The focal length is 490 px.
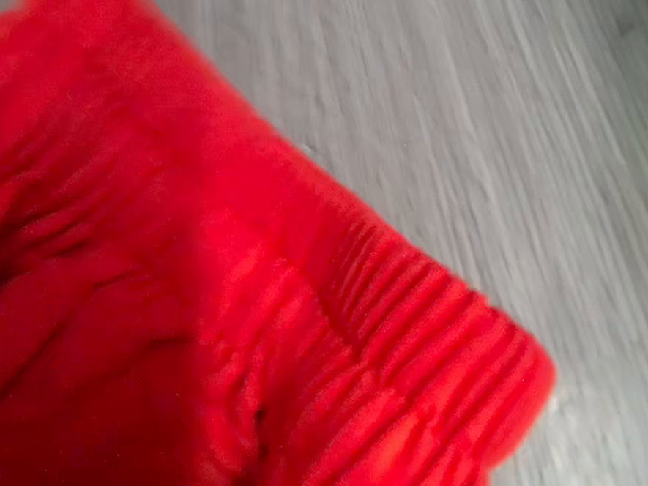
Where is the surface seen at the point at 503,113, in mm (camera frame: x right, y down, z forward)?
(51, -34, 138)

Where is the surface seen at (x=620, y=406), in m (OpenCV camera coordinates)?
(0.069, 0.035, 0.113)

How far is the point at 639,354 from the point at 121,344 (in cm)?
12.3

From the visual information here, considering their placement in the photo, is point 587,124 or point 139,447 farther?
point 587,124

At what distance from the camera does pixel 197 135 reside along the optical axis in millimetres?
130

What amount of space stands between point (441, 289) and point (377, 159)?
0.045 m

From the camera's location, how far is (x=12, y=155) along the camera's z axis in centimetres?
12.7

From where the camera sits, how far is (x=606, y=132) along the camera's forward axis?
13.4 cm

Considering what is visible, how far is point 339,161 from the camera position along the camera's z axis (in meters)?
0.136

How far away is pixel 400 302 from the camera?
10.5cm

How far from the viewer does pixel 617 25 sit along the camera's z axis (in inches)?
5.70

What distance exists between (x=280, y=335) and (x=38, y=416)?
0.059 m

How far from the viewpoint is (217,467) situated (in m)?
0.108

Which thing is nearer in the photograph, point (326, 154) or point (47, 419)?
point (47, 419)

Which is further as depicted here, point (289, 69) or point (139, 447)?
point (289, 69)

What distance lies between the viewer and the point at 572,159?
132 mm

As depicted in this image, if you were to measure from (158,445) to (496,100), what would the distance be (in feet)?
0.398

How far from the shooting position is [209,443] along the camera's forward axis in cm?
10.9

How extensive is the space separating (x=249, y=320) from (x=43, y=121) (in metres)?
0.074

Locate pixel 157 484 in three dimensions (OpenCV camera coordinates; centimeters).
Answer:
(-3.6, 4.9, 10.9)

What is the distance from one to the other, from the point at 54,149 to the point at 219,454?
0.272 feet
